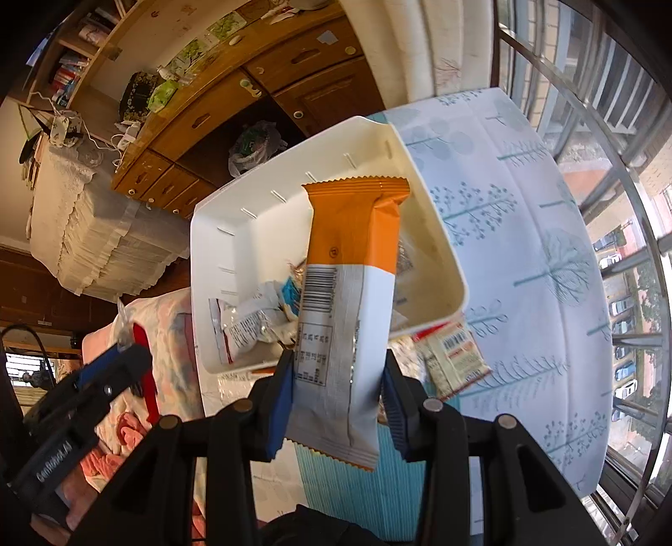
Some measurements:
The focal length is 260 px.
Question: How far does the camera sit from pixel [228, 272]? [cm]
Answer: ~39 centimetres

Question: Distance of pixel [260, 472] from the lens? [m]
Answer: ~0.34 metres

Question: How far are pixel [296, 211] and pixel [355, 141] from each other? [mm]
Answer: ~138 millimetres

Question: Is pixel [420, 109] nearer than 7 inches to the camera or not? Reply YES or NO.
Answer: NO

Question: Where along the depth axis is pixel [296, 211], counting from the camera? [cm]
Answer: ~37 centimetres

